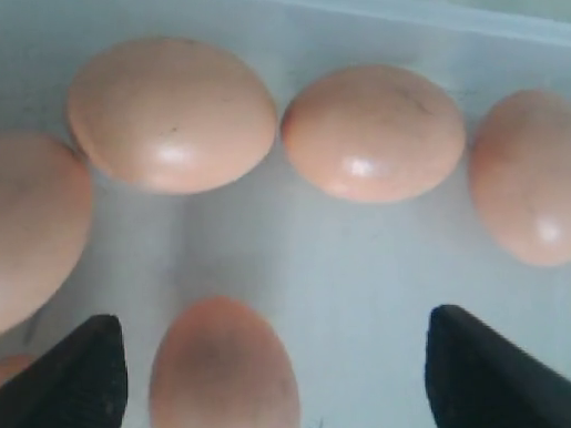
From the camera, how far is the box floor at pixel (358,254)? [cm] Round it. approximately 20cm
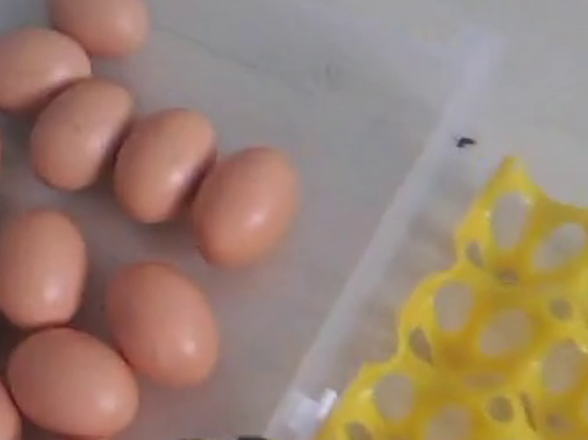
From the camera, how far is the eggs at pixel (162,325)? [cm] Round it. approximately 34cm
